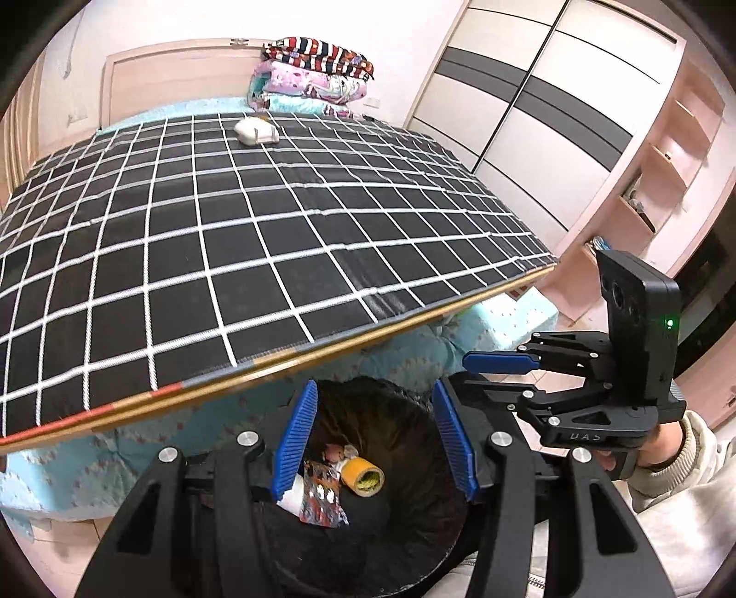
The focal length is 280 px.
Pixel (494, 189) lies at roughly 173.0 cm from the camera.
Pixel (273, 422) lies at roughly 8.6 cm from the camera.
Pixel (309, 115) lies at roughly 44.7 cm from the camera.
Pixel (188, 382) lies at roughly 12.3 cm from the camera.
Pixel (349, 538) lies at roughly 27.9 cm from the camera.
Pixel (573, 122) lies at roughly 109.4 cm from the camera.
